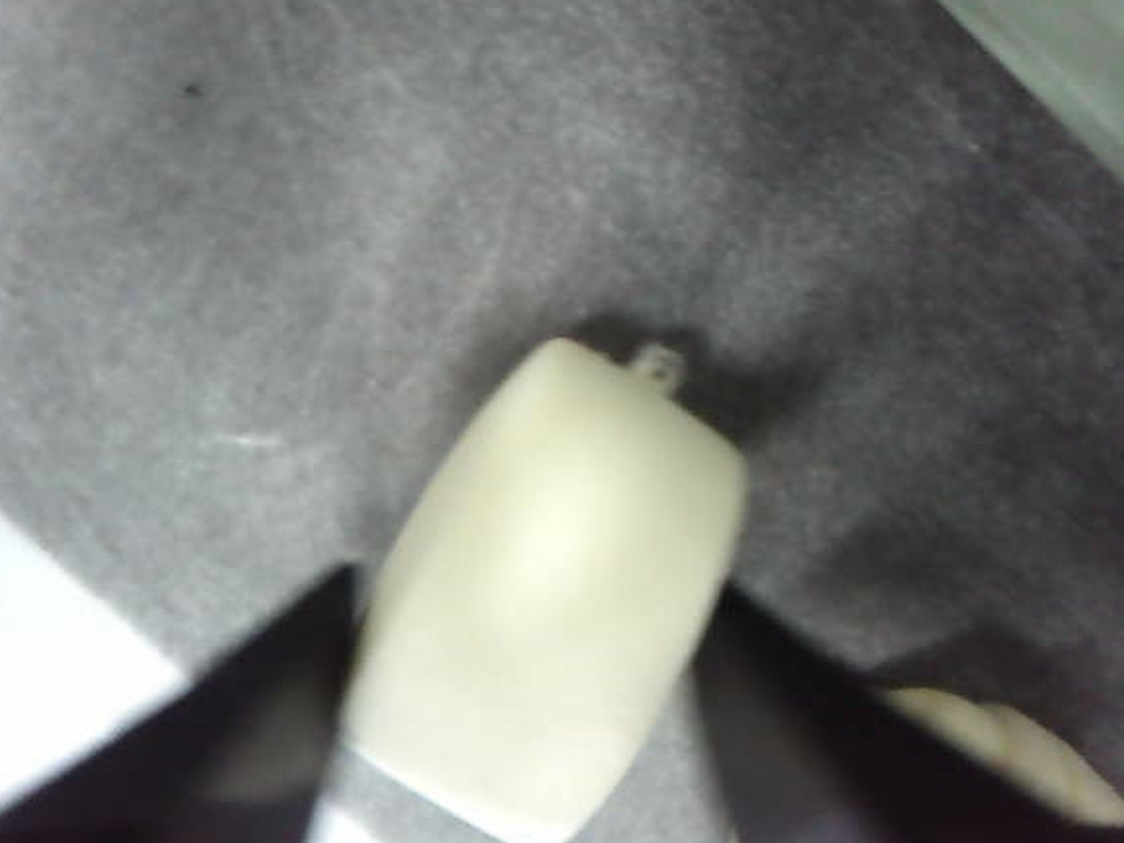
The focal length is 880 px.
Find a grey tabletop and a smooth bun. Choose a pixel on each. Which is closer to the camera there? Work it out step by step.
Grey tabletop: at (267, 209), depth ≈ 12.8 cm
Smooth bun: at (552, 586), depth ≈ 9.4 cm
Compare the depths: 9.4 < 12.8
Closer: smooth bun
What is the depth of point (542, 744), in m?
0.098
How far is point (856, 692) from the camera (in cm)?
8.5
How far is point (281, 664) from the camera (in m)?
0.092
